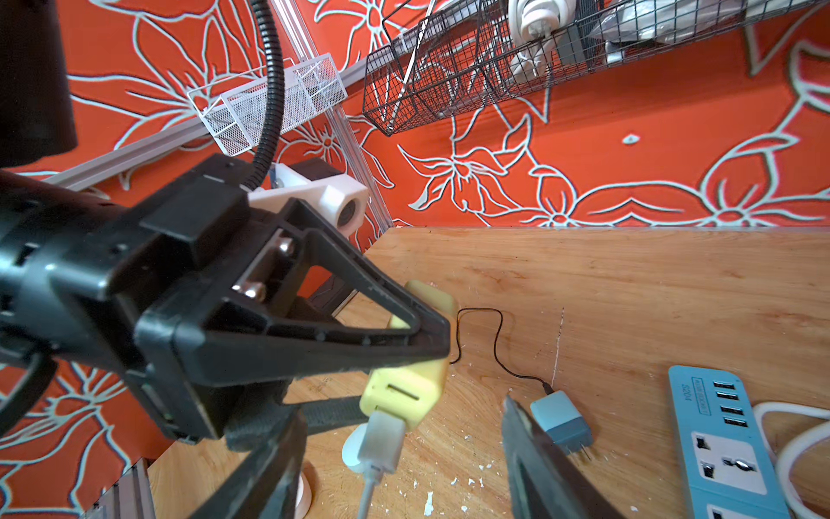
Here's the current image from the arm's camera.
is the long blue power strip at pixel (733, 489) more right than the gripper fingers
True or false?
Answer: true
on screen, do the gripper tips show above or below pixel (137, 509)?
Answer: above
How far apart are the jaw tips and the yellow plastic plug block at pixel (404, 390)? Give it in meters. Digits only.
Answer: 0.027
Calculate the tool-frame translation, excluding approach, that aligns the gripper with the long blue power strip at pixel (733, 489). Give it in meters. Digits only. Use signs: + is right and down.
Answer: 0.235, 0.147
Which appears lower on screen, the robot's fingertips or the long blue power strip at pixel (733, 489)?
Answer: the long blue power strip at pixel (733, 489)
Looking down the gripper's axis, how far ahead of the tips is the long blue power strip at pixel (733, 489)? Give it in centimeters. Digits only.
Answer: 5.6
